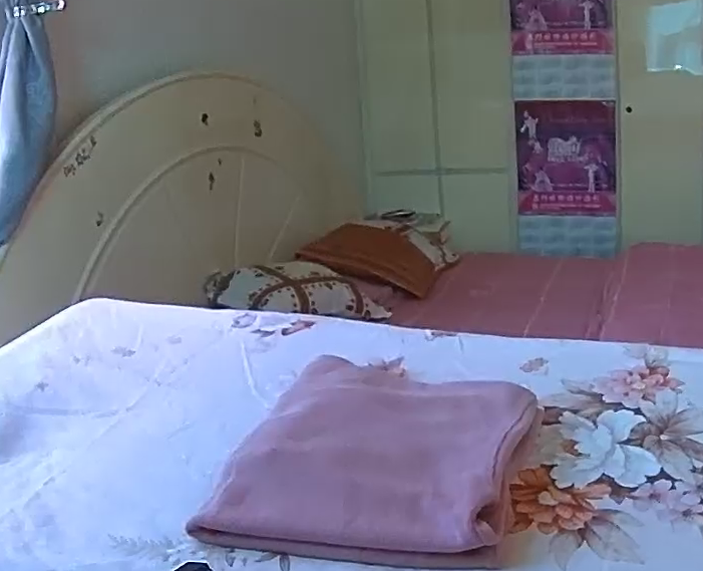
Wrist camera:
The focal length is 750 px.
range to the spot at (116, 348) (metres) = 0.94
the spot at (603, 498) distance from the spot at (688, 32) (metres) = 2.39
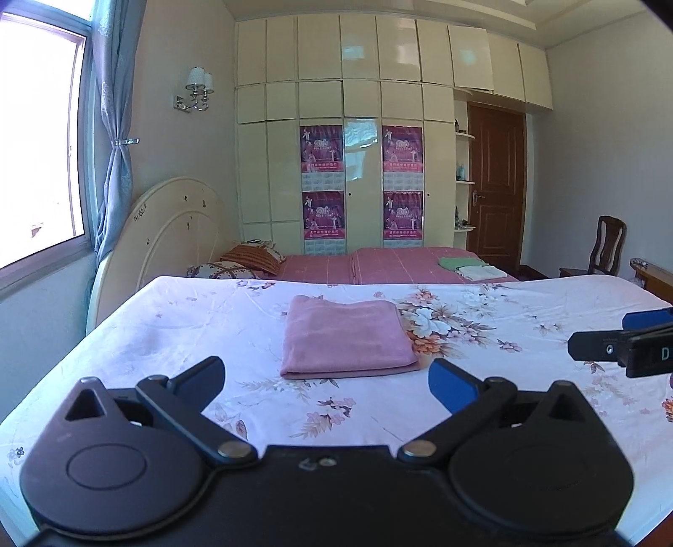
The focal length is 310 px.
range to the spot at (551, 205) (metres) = 2.75
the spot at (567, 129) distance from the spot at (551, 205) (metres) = 0.90
